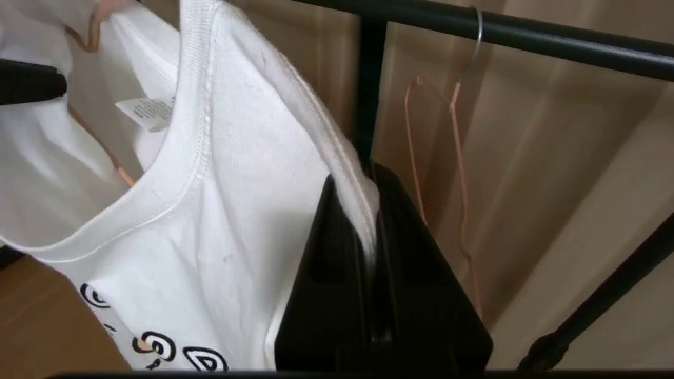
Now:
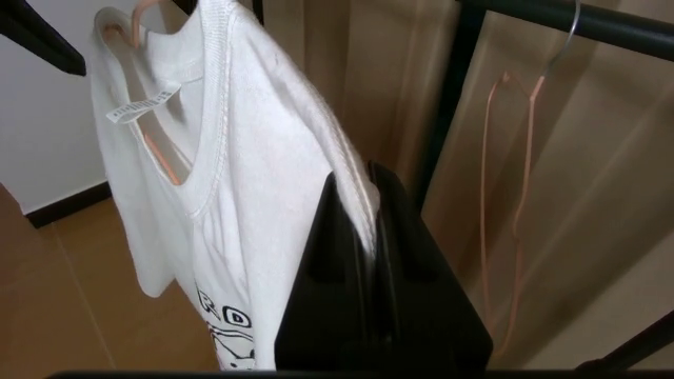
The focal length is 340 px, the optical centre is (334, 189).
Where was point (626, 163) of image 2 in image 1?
[537, 144]
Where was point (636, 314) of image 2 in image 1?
[568, 274]
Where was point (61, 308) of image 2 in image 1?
out of view
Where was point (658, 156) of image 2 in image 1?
[562, 134]
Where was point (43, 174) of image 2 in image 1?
out of view
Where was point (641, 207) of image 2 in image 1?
[556, 181]
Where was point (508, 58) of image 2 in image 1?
[416, 59]
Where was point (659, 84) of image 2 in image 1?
[551, 71]
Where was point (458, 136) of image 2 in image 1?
[383, 138]
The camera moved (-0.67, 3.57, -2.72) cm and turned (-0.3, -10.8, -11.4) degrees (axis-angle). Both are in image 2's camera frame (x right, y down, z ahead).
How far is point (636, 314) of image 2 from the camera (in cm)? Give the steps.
In image 1: (568, 274)
Lens distortion: too large to triangulate
Estimated depth ≈ 53.0 cm
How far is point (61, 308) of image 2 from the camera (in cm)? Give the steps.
In image 1: out of view, so can't triangulate
Estimated depth ≈ 124.1 cm
